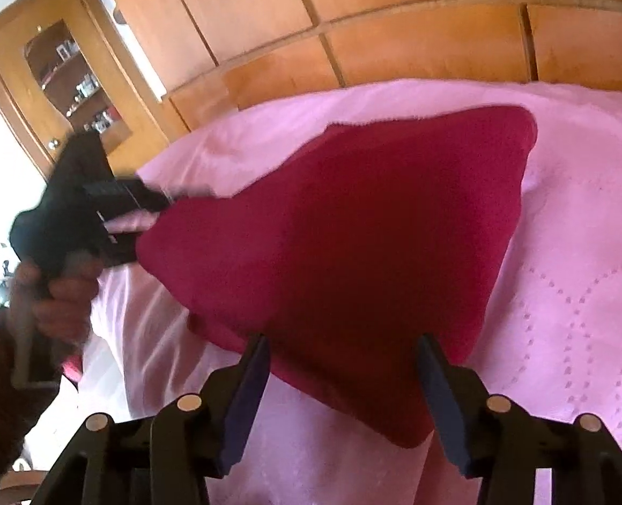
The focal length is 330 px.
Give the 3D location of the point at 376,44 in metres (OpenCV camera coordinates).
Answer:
(0.112, -0.385, 0.511)

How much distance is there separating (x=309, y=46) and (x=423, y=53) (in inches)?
9.80

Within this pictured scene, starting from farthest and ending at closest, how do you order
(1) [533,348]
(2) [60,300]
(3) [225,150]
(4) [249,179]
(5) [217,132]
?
(5) [217,132], (3) [225,150], (4) [249,179], (2) [60,300], (1) [533,348]

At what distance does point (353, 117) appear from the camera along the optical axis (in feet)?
1.45

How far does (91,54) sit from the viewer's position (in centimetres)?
159.9

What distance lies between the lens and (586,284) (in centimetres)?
14.5

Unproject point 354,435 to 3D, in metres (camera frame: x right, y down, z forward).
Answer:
(0.022, 0.097, 0.156)

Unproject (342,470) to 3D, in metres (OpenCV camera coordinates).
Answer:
(0.014, 0.113, 0.144)

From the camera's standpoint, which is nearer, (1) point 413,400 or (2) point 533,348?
(1) point 413,400

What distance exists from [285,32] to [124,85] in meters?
1.93

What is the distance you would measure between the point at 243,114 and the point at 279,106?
110 millimetres

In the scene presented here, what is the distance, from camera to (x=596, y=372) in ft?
0.37

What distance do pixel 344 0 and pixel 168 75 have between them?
734mm

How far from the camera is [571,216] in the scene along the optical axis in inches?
7.07

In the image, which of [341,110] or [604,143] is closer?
[604,143]

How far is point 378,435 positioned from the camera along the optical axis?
5.89 inches

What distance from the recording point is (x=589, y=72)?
29.5cm

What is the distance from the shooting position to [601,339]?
0.12 m

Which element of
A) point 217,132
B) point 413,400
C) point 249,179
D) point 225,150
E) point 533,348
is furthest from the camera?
point 217,132

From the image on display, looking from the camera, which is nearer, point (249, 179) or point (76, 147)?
point (76, 147)

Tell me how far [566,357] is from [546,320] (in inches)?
1.02

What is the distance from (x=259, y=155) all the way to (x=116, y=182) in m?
0.29

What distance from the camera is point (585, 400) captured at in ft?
0.35
